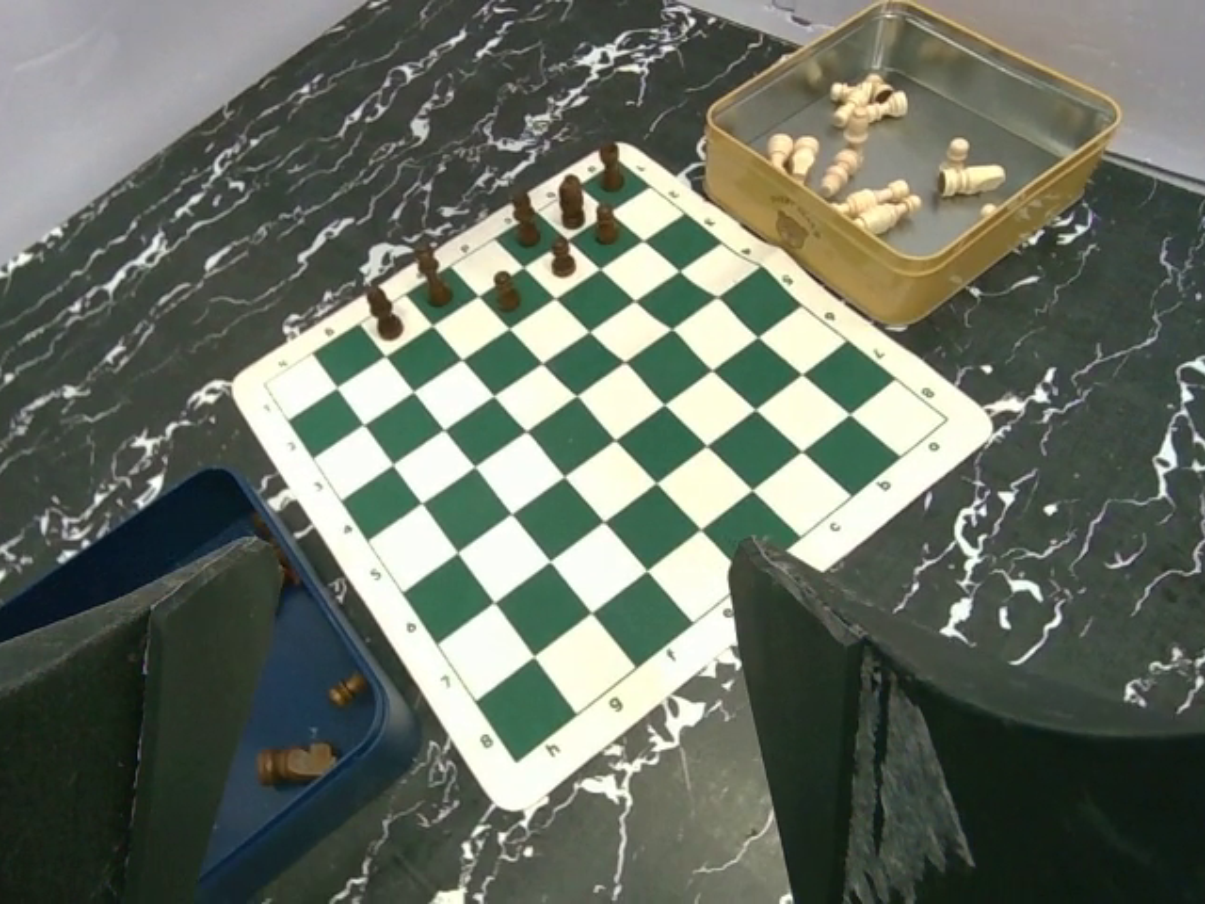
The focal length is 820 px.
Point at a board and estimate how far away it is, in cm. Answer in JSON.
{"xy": [537, 456], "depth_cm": 47.5}
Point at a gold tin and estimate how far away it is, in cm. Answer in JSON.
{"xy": [1036, 123], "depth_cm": 52.5}
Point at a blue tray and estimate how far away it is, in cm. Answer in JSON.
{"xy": [277, 820], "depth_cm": 34.0}
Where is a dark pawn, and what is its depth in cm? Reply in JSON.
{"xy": [565, 268], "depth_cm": 54.0}
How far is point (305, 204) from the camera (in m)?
0.621
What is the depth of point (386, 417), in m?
0.505
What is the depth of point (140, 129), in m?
0.702
